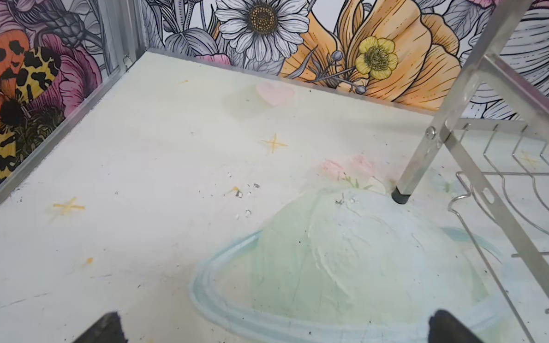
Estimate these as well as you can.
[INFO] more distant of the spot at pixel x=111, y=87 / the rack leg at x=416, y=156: spot at pixel x=111, y=87
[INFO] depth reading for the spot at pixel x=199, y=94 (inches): 14.6
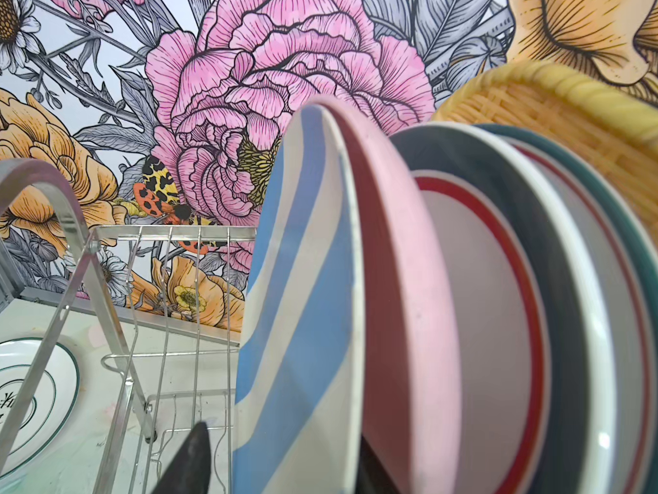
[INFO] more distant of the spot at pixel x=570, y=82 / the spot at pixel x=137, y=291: spot at pixel x=137, y=291
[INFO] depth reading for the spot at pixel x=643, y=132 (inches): 5.1
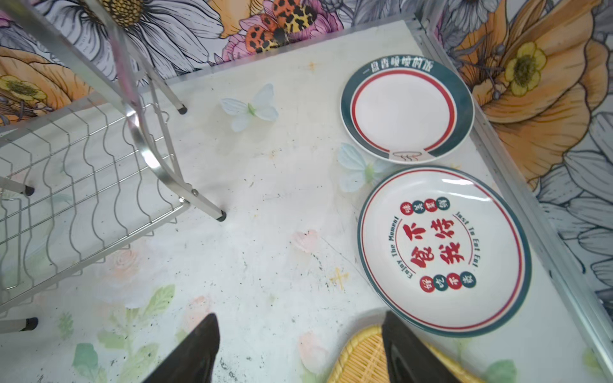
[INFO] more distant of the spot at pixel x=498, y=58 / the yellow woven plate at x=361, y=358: spot at pixel x=498, y=58
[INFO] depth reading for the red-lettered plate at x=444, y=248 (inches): 11.5
